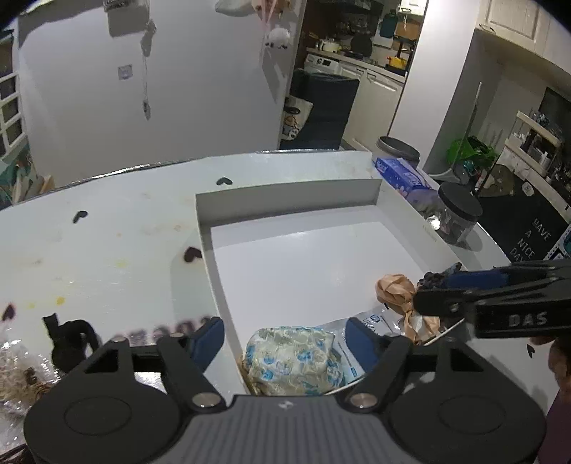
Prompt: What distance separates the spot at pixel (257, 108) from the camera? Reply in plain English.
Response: In camera coordinates, the spot at pixel (257, 108) has a depth of 101.0 cm.

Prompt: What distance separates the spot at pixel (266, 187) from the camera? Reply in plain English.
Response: In camera coordinates, the spot at pixel (266, 187) has a depth of 35.9 cm.

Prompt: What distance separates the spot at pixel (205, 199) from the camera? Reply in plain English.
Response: In camera coordinates, the spot at pixel (205, 199) has a depth of 33.1 cm.

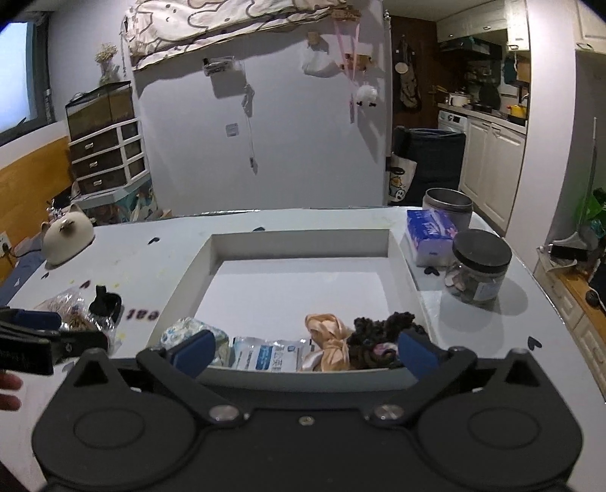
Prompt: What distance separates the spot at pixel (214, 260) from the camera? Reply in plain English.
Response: In camera coordinates, the spot at pixel (214, 260) has a depth of 48.6 cm.

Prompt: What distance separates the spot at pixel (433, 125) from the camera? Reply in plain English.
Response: In camera coordinates, the spot at pixel (433, 125) has a depth of 278.4 cm.

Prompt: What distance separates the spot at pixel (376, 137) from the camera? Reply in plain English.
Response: In camera coordinates, the spot at pixel (376, 137) has a depth of 111.1 cm.

